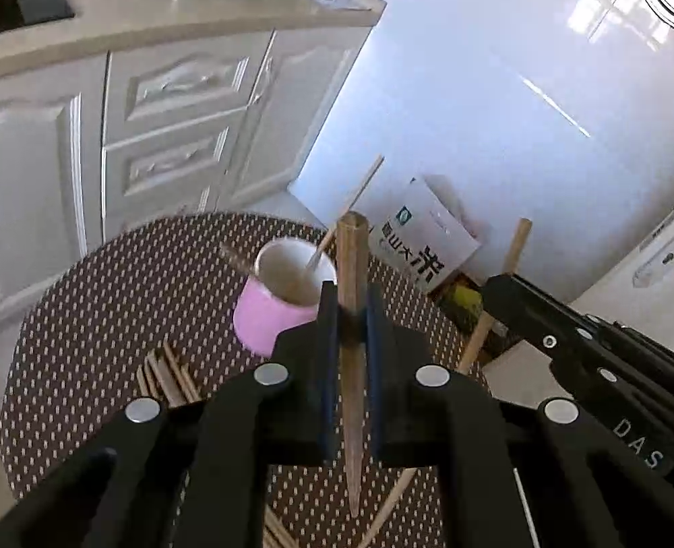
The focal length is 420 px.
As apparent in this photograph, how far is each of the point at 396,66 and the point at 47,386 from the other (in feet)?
3.74

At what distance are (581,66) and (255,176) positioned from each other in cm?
101.9

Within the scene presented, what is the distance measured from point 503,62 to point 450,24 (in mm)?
178

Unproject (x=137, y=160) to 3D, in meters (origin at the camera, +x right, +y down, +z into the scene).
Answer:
(-0.439, -0.230, 0.813)

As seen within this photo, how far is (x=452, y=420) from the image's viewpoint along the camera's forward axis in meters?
0.07

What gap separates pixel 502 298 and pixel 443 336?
40.5 centimetres

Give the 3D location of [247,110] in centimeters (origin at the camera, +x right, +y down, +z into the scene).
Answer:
(-23.1, -40.5, 97.3)

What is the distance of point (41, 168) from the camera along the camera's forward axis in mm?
609

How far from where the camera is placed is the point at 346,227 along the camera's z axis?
12.7cm

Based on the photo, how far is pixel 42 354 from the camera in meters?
0.33

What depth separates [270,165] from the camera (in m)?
1.32

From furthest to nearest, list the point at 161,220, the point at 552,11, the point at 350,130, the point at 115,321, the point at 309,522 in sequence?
1. the point at 350,130
2. the point at 552,11
3. the point at 161,220
4. the point at 115,321
5. the point at 309,522

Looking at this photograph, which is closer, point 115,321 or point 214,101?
point 115,321

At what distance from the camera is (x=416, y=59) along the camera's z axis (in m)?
1.04

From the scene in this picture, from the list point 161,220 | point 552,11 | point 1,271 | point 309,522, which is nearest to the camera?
point 309,522

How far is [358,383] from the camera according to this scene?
13.3 cm

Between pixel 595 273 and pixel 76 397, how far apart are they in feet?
3.98

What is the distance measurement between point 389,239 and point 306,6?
679 millimetres

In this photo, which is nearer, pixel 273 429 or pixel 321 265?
pixel 273 429

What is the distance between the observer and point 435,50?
995 millimetres

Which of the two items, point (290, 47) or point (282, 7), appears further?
point (290, 47)

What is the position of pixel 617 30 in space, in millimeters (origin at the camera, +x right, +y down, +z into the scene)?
(669, -539, 689)

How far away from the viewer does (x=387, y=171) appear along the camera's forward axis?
50.48 inches
